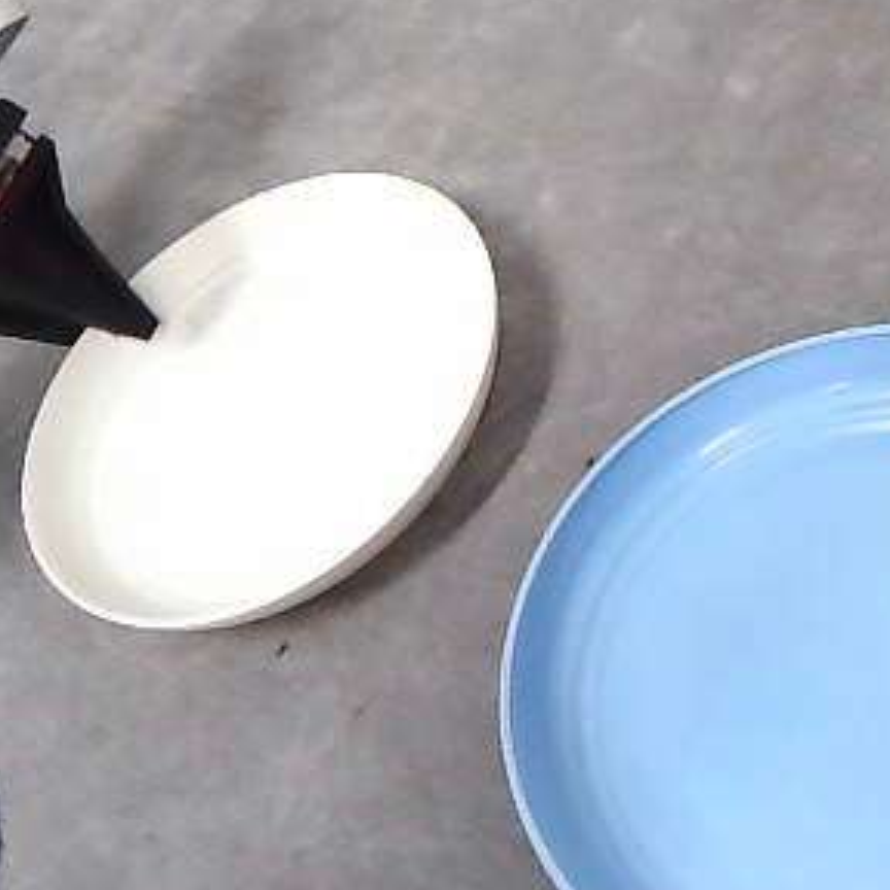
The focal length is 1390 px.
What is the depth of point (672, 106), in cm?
53.5
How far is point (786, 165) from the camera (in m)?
0.493
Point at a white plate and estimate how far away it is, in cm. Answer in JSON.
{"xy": [270, 394], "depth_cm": 53.4}
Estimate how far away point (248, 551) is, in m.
0.488
